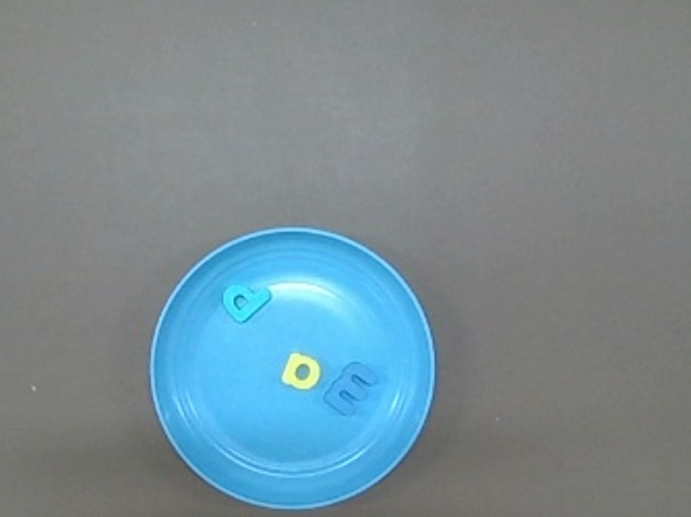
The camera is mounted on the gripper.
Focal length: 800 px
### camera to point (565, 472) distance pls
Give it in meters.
About 0.589 m

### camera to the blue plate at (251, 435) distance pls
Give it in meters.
About 0.564 m

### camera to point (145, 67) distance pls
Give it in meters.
About 0.567 m

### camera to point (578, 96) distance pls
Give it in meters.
About 0.590 m

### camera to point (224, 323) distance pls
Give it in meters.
About 0.564 m

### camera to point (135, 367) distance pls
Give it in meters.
About 0.567 m

